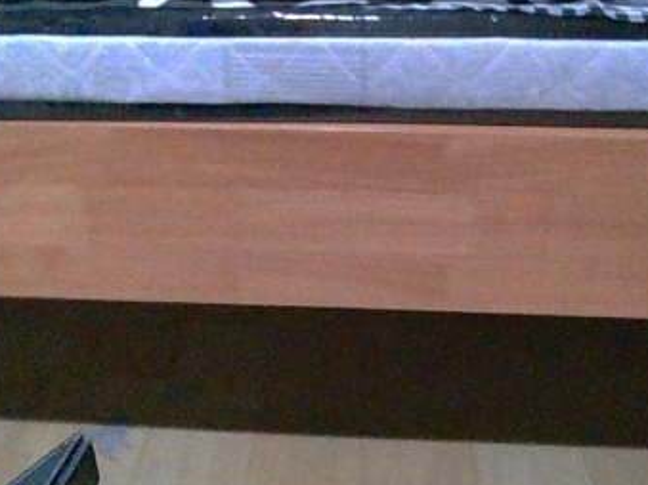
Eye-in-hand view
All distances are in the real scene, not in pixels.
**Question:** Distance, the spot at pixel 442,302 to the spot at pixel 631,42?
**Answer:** 26.3 centimeters

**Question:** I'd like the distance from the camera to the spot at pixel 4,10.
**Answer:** 66.5 centimeters

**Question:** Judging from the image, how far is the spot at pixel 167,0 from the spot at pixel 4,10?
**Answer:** 13.9 centimeters

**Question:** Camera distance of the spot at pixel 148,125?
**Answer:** 64.3 centimeters

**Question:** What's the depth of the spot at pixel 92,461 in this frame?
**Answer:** 10.0 centimeters

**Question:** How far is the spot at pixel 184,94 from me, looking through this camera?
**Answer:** 65.5 centimeters

